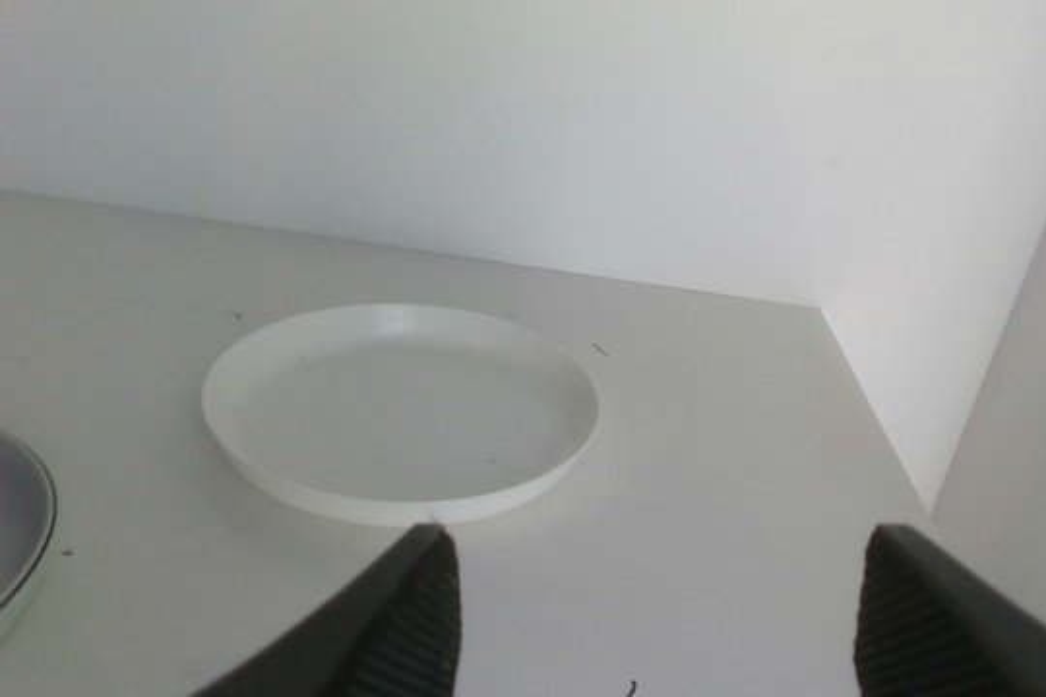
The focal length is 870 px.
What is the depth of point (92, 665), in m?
0.286
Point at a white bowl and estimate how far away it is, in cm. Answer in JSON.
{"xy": [401, 415], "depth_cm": 44.4}
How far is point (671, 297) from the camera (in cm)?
64.2
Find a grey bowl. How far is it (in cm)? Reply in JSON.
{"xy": [28, 492], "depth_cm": 33.4}
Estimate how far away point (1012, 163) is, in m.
0.615
